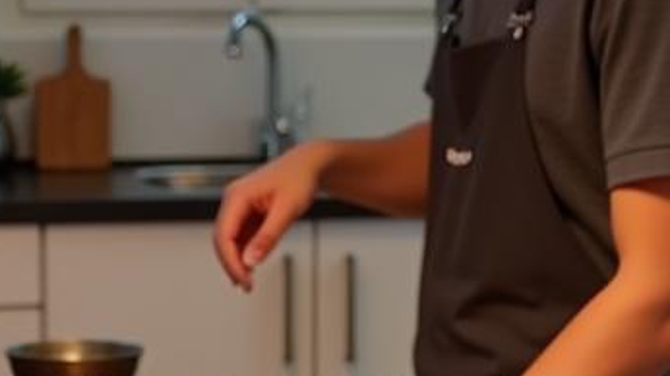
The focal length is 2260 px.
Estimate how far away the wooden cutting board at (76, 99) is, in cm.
479.3
